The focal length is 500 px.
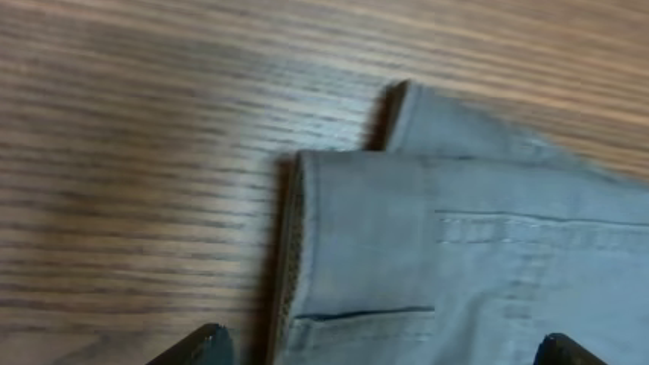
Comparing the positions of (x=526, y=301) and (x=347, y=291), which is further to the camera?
(x=526, y=301)

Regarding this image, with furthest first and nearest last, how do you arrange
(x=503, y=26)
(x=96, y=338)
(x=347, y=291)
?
(x=503, y=26), (x=96, y=338), (x=347, y=291)

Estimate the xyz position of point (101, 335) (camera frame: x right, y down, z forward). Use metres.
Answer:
(-0.065, 0.045, 0.155)

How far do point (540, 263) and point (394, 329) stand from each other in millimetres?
55

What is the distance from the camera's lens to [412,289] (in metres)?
0.142

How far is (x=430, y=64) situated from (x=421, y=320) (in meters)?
0.090

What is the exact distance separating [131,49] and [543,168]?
0.136m

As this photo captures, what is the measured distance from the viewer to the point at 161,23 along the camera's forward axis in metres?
0.158

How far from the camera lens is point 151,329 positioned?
0.158m

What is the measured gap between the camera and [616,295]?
0.540 feet

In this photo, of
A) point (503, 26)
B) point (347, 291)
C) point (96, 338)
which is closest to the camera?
point (347, 291)

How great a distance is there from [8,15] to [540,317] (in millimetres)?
187

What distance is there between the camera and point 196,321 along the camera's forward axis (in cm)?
16.0

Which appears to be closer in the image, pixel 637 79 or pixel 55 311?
pixel 55 311

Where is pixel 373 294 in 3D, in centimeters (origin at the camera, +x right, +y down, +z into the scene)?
(1.4, 3.1, 13.7)

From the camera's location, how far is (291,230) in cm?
14.3

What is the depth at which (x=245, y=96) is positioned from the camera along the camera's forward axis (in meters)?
0.163

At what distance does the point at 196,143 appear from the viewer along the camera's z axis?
16.0 cm

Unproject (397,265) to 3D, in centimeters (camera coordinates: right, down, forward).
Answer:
(2.1, 2.4, 13.9)

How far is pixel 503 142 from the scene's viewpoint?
16.5 centimetres

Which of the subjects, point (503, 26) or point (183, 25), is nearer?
point (183, 25)

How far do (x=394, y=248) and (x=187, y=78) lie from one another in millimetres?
83
